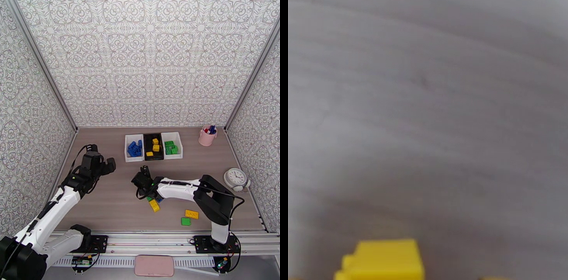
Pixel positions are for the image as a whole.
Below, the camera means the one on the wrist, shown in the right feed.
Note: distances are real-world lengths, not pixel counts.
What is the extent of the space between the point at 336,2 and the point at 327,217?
7.9 centimetres

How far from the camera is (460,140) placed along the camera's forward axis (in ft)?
0.369

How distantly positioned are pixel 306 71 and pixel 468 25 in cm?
6.2

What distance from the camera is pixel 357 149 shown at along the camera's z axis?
109mm

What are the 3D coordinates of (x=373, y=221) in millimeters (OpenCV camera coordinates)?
(-18, 28, 108)

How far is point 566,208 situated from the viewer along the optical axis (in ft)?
0.378

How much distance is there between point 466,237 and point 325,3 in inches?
3.95

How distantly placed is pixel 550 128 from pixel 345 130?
0.075 m

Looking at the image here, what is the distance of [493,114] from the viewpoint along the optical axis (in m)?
0.114

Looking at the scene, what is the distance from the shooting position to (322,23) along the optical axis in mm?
109

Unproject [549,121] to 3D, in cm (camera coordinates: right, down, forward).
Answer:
(4.6, -0.7, 11.6)

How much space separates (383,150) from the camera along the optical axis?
0.359 ft

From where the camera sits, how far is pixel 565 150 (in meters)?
0.116

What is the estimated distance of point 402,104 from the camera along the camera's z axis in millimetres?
111

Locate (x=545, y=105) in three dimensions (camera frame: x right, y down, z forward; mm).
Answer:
(45, -13, 116)

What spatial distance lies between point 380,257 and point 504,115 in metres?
0.064

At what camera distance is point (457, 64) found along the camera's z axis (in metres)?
0.114

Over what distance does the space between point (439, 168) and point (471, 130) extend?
0.018 metres
